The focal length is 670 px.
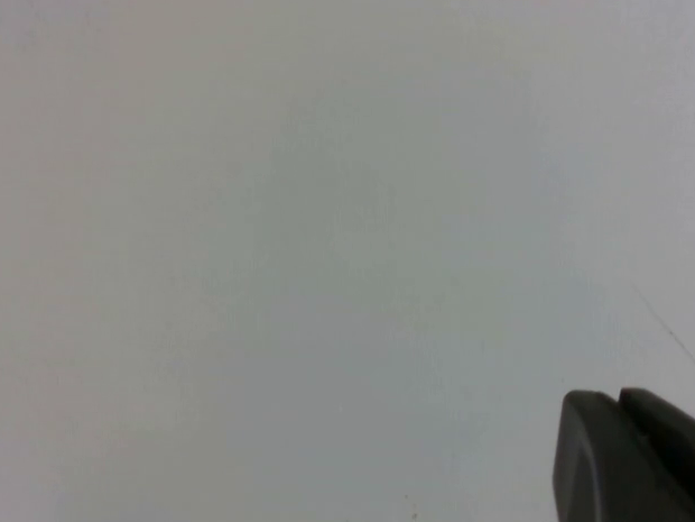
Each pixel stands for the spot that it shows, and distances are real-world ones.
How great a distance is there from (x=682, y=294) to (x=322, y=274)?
1.066 feet

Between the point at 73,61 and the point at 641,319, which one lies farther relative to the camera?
the point at 641,319

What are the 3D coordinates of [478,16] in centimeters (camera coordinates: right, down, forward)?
(11.0, -20.6, 57.6)

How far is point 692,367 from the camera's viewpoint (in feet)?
2.06

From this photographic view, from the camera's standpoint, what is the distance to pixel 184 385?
1.893 ft

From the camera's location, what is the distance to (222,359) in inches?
22.79

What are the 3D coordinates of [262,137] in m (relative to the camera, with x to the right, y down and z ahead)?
(-0.070, -0.102, 0.563)

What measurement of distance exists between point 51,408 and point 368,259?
0.29 m

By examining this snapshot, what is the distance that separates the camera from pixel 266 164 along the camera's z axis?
0.57 meters

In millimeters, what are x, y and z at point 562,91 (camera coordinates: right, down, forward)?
(186, -147, 592)

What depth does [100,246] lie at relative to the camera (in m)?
0.55

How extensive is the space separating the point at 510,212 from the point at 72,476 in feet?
1.44

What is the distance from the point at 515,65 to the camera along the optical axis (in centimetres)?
58.5

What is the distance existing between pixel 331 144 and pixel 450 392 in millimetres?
242

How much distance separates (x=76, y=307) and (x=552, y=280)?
40.7cm

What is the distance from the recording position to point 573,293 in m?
0.61

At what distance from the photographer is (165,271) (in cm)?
56.4

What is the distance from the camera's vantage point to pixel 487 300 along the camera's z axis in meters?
0.60

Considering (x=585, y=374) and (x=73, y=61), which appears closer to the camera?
(x=73, y=61)

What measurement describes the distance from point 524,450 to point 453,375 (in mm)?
99
